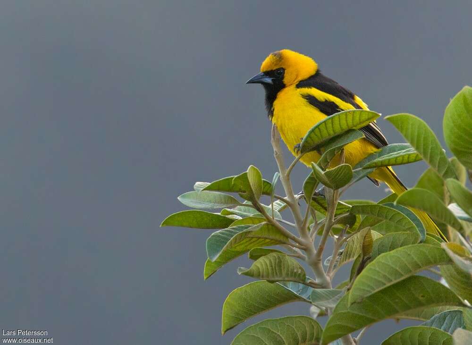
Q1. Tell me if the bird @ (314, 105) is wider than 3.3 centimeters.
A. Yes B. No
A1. A.

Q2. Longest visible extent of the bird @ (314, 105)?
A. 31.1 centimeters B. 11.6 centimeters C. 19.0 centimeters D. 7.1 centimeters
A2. C.

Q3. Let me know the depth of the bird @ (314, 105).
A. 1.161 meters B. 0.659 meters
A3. B.

